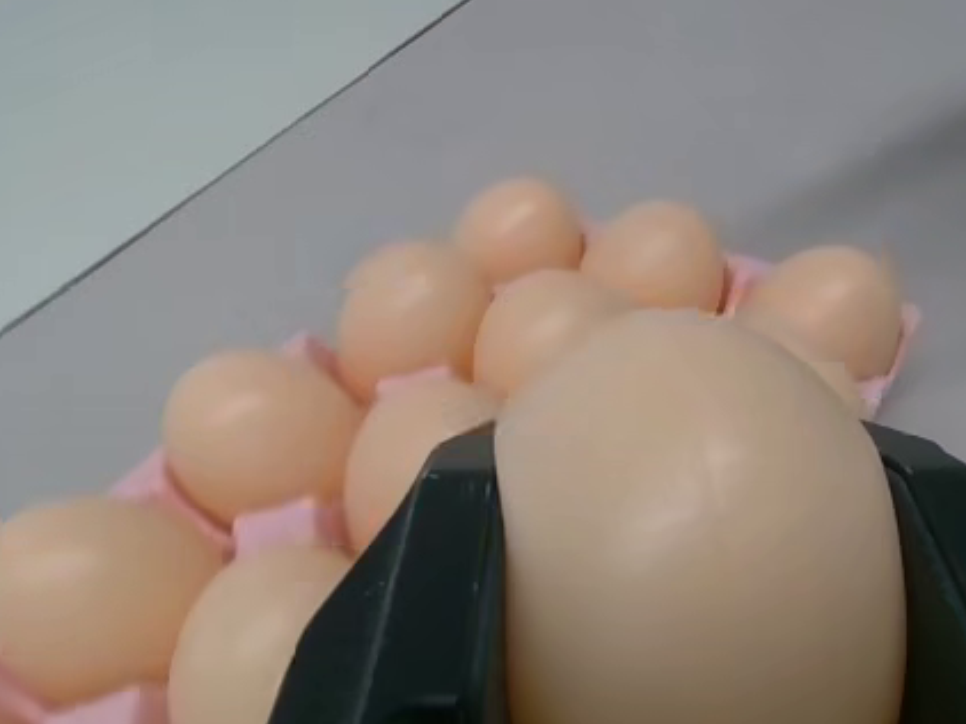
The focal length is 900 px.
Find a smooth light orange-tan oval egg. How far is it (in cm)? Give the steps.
Location: (88, 583)
Endpoints: (31, 687), (129, 503)
Apparent span = √((129 − 31)² + (687 − 503)²) = 208 px
True span ≈ 3.6 cm
Depth = focal length × true span ÷ apparent span = 900 × 3.6 ÷ 208 = 15.6 cm
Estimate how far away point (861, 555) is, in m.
0.07
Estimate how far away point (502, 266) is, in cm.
24.7
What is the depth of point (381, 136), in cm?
38.8
